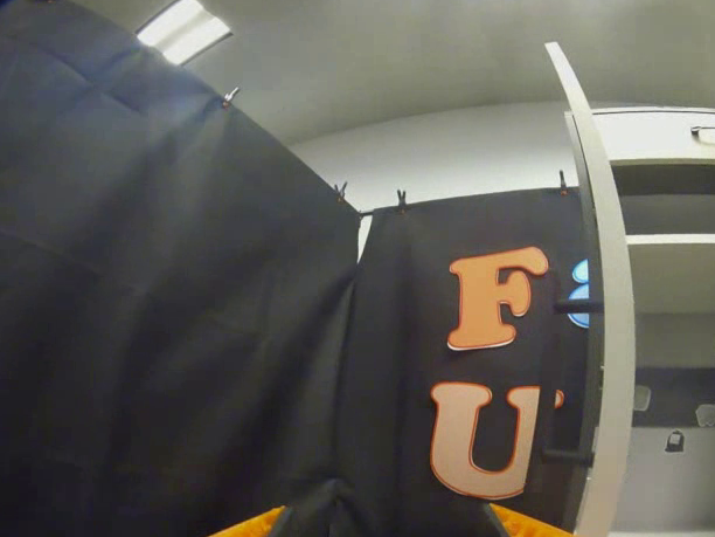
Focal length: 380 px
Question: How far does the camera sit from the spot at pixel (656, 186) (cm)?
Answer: 45.5 cm

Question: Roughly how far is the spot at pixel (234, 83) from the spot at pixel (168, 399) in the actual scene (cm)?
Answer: 249.2 cm

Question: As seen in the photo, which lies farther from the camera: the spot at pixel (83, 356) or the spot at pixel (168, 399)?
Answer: the spot at pixel (168, 399)

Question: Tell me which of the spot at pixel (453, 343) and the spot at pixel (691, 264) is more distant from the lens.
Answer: the spot at pixel (453, 343)

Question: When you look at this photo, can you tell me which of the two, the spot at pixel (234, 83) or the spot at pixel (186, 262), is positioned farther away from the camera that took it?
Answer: the spot at pixel (234, 83)

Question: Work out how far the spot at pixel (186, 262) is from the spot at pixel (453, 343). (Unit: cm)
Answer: 65.4 cm

